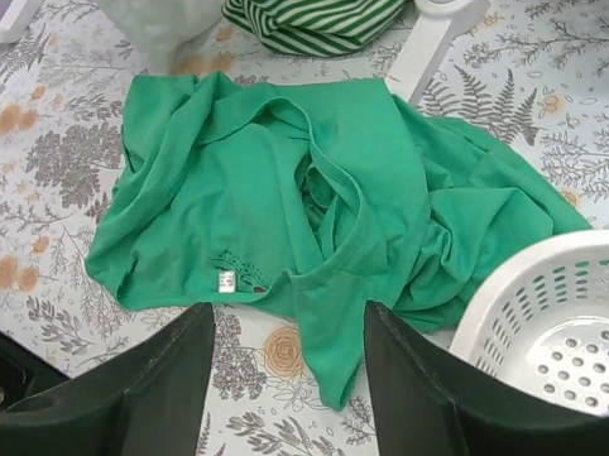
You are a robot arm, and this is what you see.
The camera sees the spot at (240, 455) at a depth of 373 millimetres.
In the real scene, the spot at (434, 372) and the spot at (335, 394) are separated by 244 millimetres, point to point.
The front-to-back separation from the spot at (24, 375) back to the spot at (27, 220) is 80 millimetres.
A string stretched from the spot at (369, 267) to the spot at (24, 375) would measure 378 millimetres.
